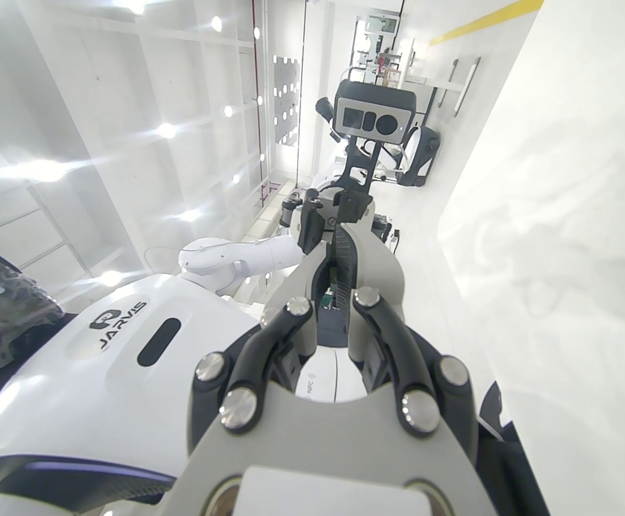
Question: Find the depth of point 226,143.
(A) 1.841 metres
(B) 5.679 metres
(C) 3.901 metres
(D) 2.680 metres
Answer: (B)

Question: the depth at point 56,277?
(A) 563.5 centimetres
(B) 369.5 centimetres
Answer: (B)

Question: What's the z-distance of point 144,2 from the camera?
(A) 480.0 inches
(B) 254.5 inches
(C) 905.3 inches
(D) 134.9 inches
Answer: (D)

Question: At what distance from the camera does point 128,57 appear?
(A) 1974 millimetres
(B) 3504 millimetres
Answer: (B)

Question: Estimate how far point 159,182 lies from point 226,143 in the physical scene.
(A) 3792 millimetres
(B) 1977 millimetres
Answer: (B)

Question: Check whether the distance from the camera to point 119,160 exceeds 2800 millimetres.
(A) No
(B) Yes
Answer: (B)

